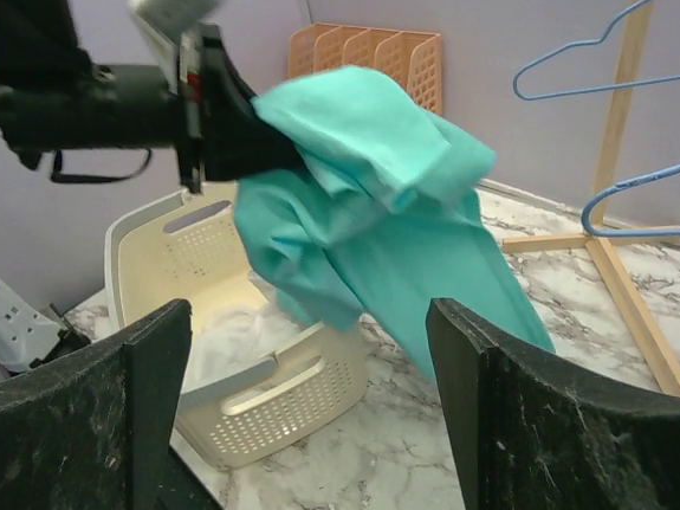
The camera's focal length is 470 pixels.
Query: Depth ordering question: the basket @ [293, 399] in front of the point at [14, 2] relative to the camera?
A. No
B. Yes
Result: A
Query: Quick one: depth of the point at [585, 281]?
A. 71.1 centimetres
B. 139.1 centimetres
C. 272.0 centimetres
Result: A
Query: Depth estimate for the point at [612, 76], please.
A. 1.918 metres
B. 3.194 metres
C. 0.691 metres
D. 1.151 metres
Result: C
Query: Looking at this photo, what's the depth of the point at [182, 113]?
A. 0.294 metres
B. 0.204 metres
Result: A
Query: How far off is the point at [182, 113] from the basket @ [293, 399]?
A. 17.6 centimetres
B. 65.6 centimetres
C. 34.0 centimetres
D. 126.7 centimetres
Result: C
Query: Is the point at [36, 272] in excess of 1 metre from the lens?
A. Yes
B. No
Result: B
